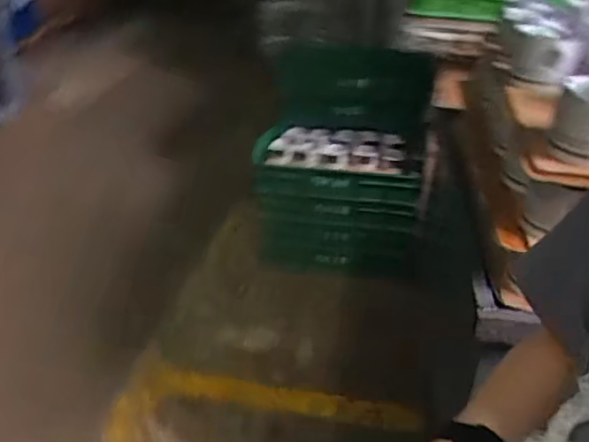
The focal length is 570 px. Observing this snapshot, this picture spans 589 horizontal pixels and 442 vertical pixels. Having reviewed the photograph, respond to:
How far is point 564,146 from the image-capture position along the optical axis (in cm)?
60.3

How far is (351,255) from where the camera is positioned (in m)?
1.813

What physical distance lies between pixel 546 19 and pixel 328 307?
108.8cm

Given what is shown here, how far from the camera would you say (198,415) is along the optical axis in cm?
135.7

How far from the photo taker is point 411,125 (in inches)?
66.21

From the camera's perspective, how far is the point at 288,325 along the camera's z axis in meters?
1.685

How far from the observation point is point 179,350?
1508 millimetres

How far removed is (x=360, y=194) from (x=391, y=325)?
1.291 feet

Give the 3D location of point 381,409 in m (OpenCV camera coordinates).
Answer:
(0.212, 0.460, 1.400)

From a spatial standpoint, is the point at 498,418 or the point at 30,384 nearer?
the point at 498,418

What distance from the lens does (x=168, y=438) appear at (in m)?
1.299

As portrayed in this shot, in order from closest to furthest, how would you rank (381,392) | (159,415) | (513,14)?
1. (513,14)
2. (159,415)
3. (381,392)

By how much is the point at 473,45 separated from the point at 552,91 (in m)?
0.644

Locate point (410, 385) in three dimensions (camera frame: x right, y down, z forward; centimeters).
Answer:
(32.9, 46.7, 162.5)

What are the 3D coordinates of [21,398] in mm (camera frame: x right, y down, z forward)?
(-835, 542, 1756)

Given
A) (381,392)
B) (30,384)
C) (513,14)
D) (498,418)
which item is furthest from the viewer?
(30,384)

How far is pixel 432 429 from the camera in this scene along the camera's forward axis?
1.363 metres

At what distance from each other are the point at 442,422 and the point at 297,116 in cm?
99.1

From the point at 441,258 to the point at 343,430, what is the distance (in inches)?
23.87

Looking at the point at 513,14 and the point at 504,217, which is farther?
the point at 513,14

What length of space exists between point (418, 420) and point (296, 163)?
0.780m

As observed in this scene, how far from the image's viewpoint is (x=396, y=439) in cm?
133.7
